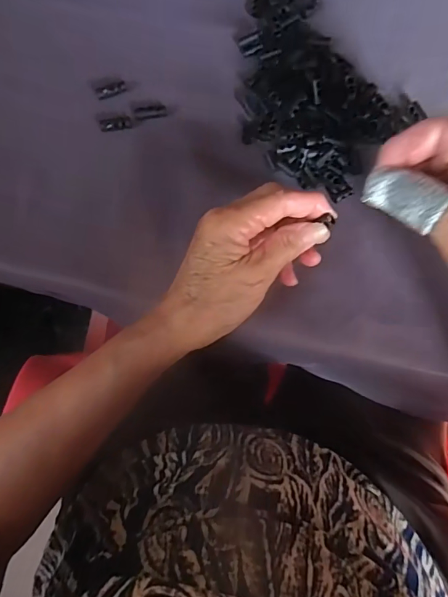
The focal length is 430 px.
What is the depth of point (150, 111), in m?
0.344
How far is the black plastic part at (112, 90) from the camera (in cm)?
35.0
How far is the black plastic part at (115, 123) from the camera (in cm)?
34.4
